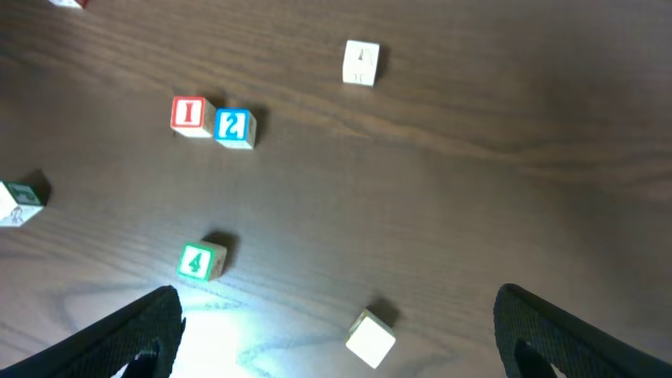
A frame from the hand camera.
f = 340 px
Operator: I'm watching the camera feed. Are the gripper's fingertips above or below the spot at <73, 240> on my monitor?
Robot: below
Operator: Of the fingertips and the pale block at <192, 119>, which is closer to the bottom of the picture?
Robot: the fingertips
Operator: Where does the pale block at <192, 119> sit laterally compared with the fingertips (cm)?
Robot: left by 12.9 cm
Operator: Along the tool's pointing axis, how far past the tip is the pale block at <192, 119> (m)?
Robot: 0.234 m
